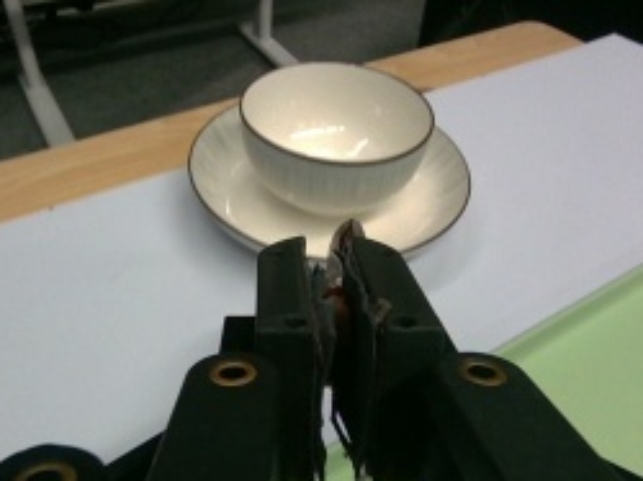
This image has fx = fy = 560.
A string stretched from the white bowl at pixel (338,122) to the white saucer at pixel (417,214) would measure 8 cm.
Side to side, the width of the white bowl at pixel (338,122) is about 11 cm.
